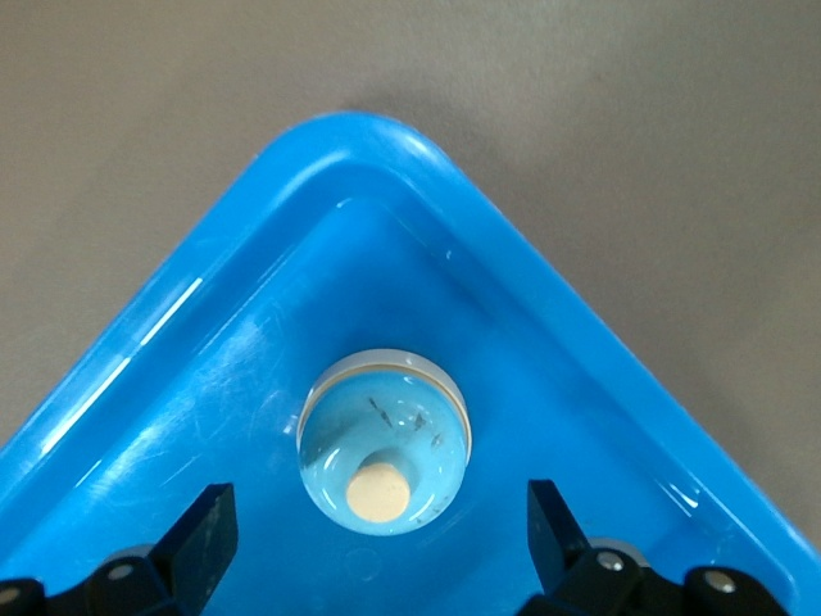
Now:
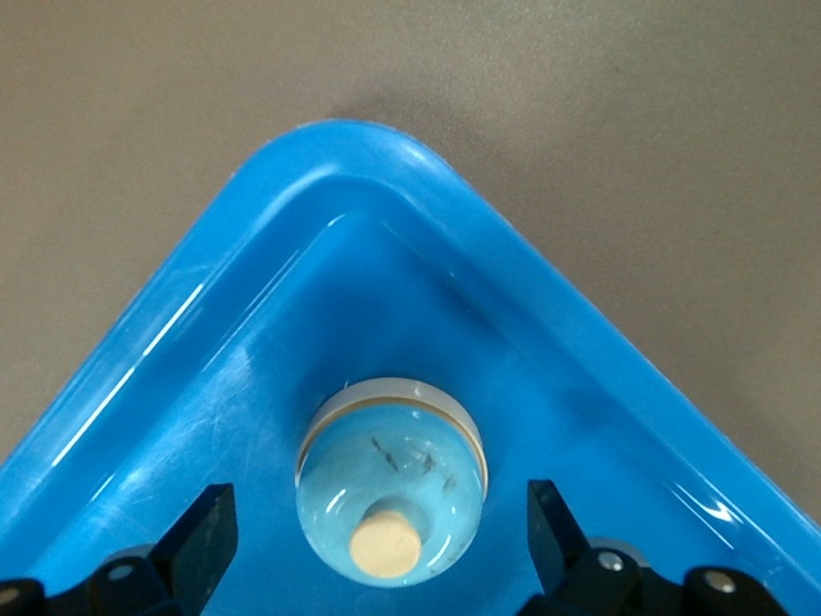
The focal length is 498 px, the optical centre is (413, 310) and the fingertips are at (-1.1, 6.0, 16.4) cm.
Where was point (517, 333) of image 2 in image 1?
[504, 313]
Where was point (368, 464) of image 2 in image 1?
[364, 421]
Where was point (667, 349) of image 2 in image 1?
[638, 333]
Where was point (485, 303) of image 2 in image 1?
[476, 284]
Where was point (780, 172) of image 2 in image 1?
[740, 176]
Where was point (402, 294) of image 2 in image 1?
[400, 273]
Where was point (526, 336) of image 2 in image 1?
[512, 316]
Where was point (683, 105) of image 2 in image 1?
[656, 113]
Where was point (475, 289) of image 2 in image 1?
[467, 270]
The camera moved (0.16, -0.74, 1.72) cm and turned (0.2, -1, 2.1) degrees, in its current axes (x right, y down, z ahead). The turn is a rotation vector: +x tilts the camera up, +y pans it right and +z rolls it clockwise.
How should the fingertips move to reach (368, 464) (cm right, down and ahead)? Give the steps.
Match in image 1: (364, 421)
Lens distortion: small
Corrected for the turn = (364, 421) rotated by (-0.2, 1, -2.1) degrees = (377, 424)
Disparity in y = 424 − 464 = -40 px
Pixels from centre = 424 − 310 = 114 px
Depth = (focal length × move down − pixels from centre × move ahead) / disparity = (498 × (-0.74) − 114 × 1.72) / (-40) = (-368.52 − 196.08) / (-40) = -564.6 / (-40) = 14.1 cm
Right of the camera = (x − centre x) × depth / focal length = (368 − 413) × 14.1 / 498 = -1.3 cm
Down from the camera = (y − centre y) × depth / focal length = (464 − 310) × 14.1 / 498 = 4.4 cm
Offset = (right, down, depth) − fingertips = (-1.3, 4.4, 14.1) − (-1.1, 6.0, 16.4) = (-0.2, -1.6, -2.3) cm
If I closed now, would that point be between the fingertips? no
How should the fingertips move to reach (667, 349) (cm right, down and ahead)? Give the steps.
Match in image 1: (638, 333)
Lens distortion: small
Corrected for the turn = (638, 333) rotated by (-0.2, 1, -2.1) degrees = (649, 326)
Disparity in y = 326 − 349 = -23 px
Pixels from centre = 326 − 310 = 16 px
Depth = (focal length × move down − pixels from centre × move ahead) / disparity = (498 × (-0.74) − 16 × 1.72) / (-23) = (-368.52 − 27.52) / (-23) = -396.04 / (-23) = 17.2 cm
Right of the camera = (x − centre x) × depth / focal length = (667 − 413) × 17.2 / 498 = 8.8 cm
Down from the camera = (y − centre y) × depth / focal length = (349 − 310) × 17.2 / 498 = 1.3 cm
Offset = (right, down, depth) − fingertips = (8.8, 1.3, 17.2) − (-1.1, 6.0, 16.4) = (9.9, -4.7, 0.8) cm
If I closed now, would that point be between the fingertips? no
